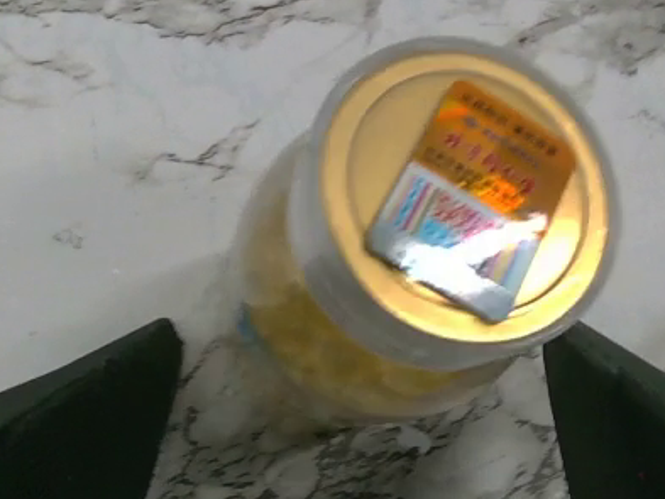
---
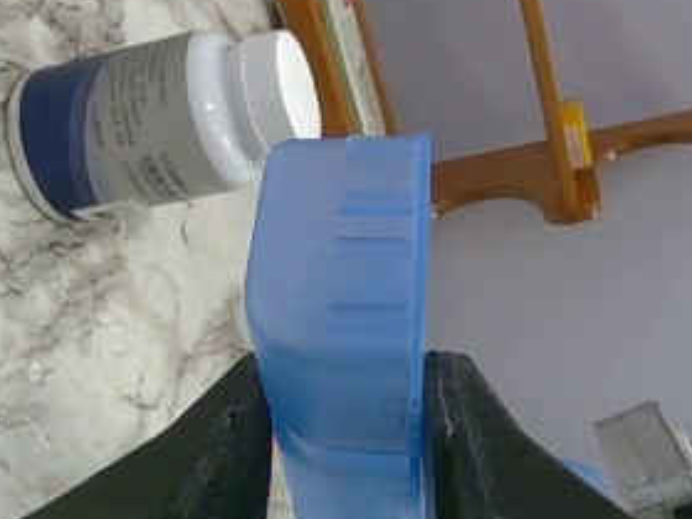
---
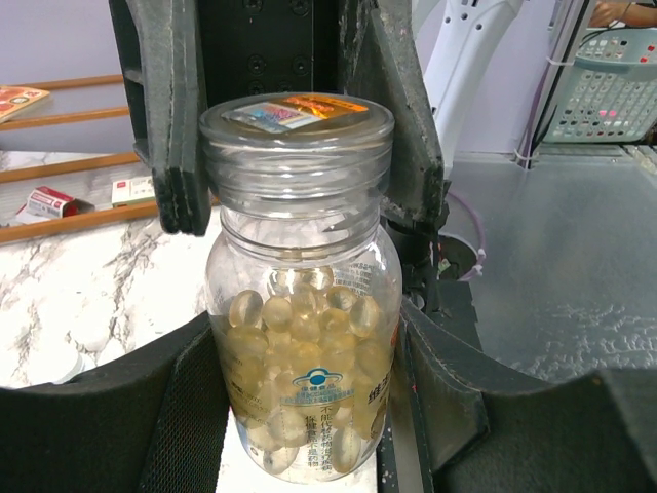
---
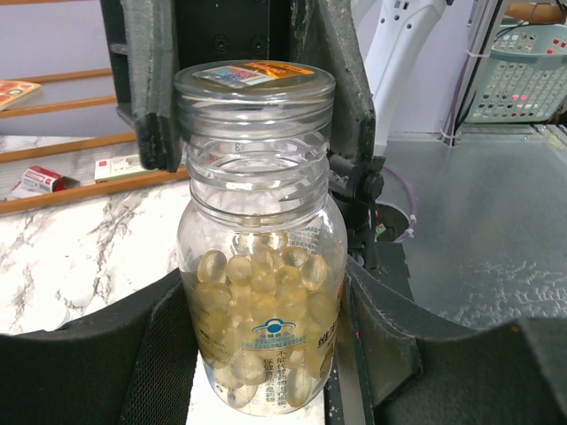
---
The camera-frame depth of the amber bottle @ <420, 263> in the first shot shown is 7.2 cm.
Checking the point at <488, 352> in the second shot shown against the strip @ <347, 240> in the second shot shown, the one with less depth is the strip @ <347, 240> in the second shot shown.
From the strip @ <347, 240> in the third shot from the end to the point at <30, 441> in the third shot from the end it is 19.1 cm.
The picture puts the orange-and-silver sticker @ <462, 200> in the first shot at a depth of 7.4 cm.
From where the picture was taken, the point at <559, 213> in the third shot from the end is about 66.8 cm away.
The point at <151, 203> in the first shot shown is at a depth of 16.5 cm.
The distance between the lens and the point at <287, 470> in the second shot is 14.2 cm.
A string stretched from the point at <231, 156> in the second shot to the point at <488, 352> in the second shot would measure 57.7 cm.
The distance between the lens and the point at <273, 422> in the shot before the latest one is 10.4 cm.
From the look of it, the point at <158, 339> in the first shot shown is 14.0 cm from the camera.
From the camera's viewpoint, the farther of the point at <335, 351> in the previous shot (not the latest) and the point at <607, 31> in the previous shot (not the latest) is the point at <607, 31> in the previous shot (not the latest).
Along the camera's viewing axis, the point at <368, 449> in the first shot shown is 15.9 cm out.
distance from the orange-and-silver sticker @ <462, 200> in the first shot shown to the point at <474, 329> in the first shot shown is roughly 1.5 cm
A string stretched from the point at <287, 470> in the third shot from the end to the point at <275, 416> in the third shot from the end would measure 1.6 cm.
